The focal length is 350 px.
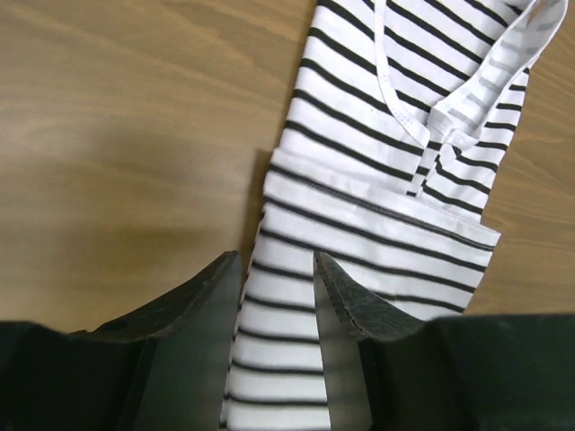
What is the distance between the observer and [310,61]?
0.675 feet

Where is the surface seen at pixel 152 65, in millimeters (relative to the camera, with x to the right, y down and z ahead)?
(-68, -77, 173)

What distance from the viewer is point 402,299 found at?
0.250 metres

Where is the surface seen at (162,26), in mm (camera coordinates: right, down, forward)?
(-63, -96, 172)

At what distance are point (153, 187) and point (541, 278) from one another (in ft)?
1.280

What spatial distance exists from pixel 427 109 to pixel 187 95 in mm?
167

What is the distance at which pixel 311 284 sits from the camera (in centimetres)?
21.5

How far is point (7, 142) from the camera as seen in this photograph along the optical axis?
0.151 meters

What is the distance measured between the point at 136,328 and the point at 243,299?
131 millimetres

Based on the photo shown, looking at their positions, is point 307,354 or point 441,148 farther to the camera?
point 441,148

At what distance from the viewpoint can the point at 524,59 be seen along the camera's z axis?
267 millimetres

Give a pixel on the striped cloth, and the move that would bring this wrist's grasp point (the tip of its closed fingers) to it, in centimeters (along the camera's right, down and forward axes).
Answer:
(386,180), offset (7.2, -4.4, 8.9)

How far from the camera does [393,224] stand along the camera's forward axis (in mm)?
234

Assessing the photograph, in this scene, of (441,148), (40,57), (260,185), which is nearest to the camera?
(40,57)

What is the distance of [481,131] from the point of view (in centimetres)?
26.9

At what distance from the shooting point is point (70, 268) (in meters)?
0.168

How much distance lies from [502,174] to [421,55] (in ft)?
0.463

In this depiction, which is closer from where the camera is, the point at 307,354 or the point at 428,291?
the point at 307,354
